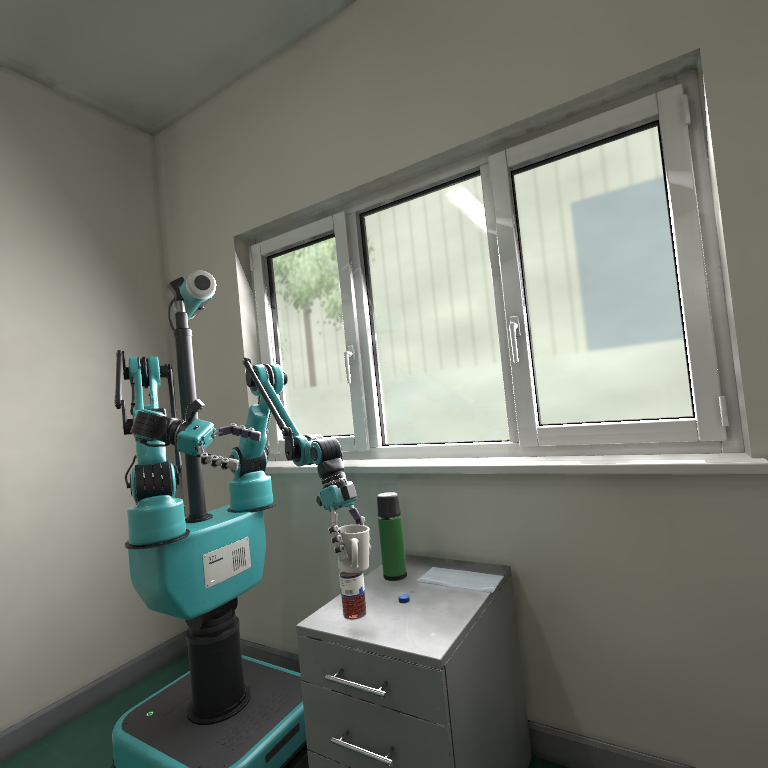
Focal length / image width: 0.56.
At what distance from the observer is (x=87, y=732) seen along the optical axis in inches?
68.28

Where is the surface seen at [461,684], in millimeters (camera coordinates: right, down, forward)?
(180, 699, 1040)

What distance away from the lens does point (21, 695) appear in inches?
66.81

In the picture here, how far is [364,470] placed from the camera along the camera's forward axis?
5.489 ft

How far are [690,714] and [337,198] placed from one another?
2.03 metres

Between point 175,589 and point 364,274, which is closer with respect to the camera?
point 175,589

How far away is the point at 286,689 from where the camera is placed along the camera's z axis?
1494mm

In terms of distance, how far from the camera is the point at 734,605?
1155 mm

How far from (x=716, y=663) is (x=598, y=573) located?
1.089 feet

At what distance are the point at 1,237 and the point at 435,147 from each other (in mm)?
1742

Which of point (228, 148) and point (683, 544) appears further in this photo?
point (228, 148)

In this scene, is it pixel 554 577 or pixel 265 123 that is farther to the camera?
pixel 265 123

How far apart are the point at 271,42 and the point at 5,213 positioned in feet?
4.24

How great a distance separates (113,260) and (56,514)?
117.8 centimetres

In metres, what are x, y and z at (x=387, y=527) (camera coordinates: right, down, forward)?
(0.011, 0.451, 1.406)

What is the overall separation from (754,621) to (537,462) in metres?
0.64

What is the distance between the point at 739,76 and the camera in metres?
1.12

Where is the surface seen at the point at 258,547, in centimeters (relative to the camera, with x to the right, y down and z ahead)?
(-43.3, 56.4, 154.4)

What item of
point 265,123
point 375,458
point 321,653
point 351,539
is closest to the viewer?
point 351,539

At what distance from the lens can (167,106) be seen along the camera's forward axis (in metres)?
2.19

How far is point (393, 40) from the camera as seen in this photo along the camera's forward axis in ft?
5.36

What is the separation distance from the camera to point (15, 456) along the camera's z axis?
1.76 meters

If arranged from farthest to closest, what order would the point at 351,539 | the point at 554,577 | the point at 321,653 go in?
the point at 554,577
the point at 321,653
the point at 351,539
